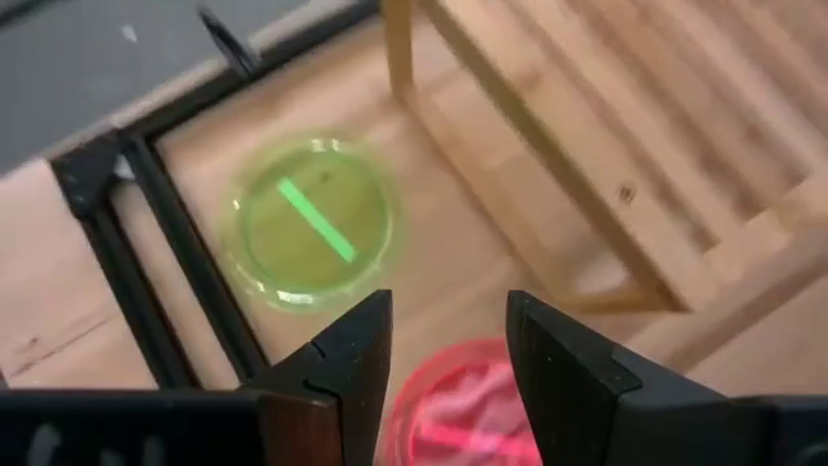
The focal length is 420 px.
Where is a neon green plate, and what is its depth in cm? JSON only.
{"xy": [308, 234], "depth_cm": 36.6}
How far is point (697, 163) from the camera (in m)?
0.196
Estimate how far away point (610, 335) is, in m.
0.346
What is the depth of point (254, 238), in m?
0.365
